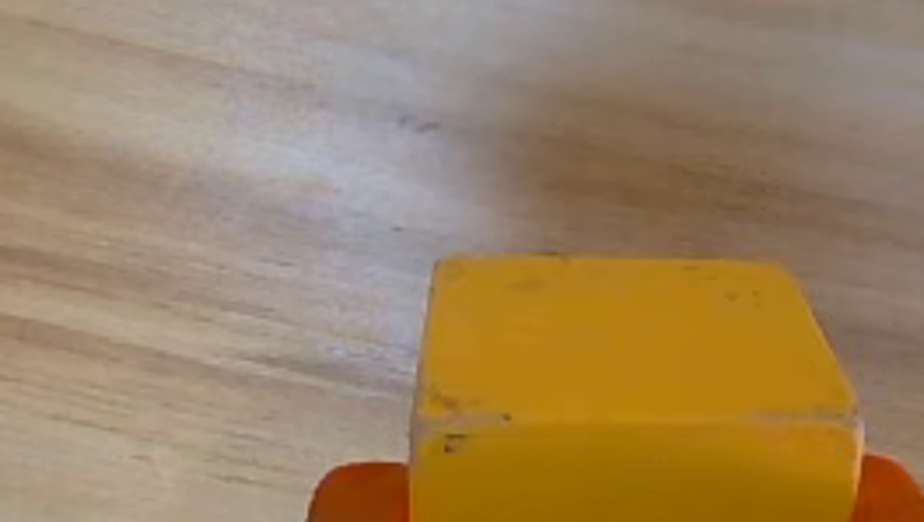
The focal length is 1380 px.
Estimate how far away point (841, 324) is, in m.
0.21
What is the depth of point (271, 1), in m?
0.19
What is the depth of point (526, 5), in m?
0.19
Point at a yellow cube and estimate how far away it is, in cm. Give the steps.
Position in the image: (638, 425)
Edge pixels: (411, 514), (848, 514)
Span in the image = 848 - 411 = 437 px
Physical span ≈ 3.9 cm
Depth = focal length × physical span / span in the image = 1380 × 3.9 / 437 = 12.3 cm
